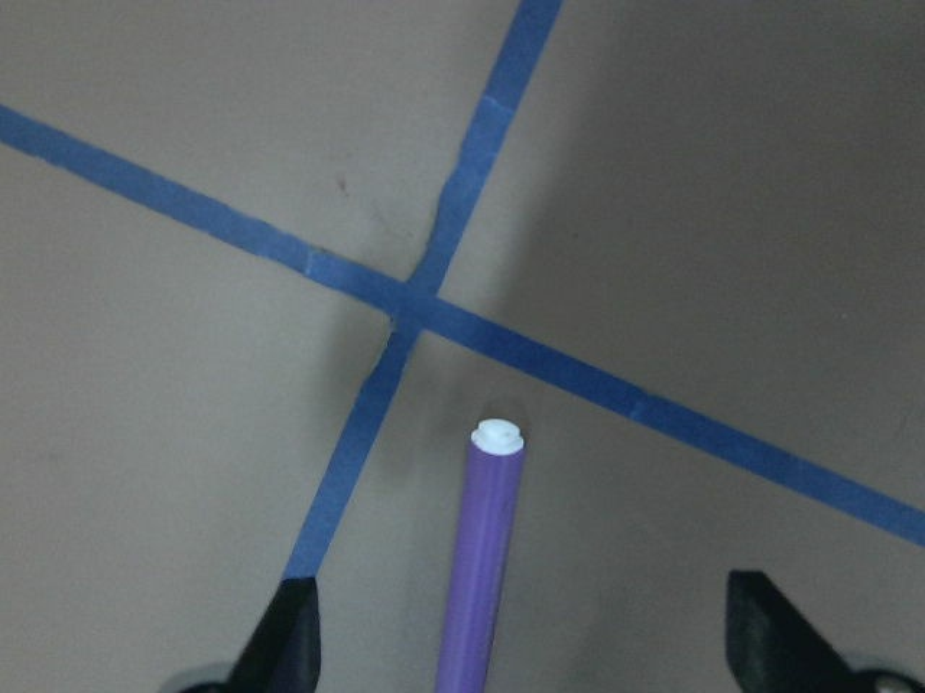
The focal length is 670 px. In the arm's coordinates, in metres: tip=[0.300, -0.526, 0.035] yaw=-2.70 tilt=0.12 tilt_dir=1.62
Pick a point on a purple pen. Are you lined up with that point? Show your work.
Purple pen: at (496, 448)
Going straight down, the gripper lands at: (515, 519)
Offset right in the image ≈ -0.005 m
Offset up in the image ≈ 0.024 m
Image right, in the arm's axes = (cos(yaw), sin(yaw)) = (cos(-2.70), sin(-2.70)) = (-0.904, -0.427)
Image up, in the arm's axes = (-sin(yaw), cos(yaw)) = (0.427, -0.904)
Move = offset right · image right + offset up · image up = -0.005 · (-0.904, -0.427) + 0.024 · (0.427, -0.904) = (0.015, -0.020) m
New position = tip + move = (0.300, -0.526) + (0.015, -0.020) = (0.315, -0.546) m
Length of the move = √(0.015² + (-0.020)²) = 0.025 m
Lined up (within 0.02 m)? 0.025 ≥ 0.02, so no
